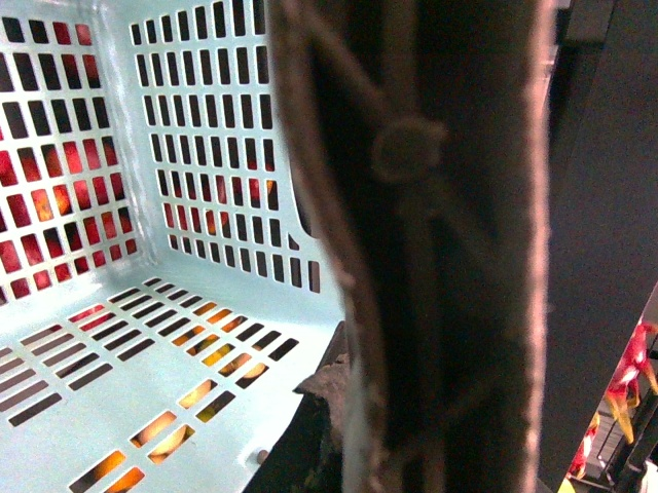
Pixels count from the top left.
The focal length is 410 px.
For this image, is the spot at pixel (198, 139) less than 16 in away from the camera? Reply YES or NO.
YES
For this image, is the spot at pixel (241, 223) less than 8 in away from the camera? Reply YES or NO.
NO
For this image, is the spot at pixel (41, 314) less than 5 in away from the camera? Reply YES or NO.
NO
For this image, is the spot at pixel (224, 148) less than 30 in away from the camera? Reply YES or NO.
YES
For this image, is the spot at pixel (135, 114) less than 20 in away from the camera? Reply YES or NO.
YES
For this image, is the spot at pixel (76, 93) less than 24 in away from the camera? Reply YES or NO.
YES
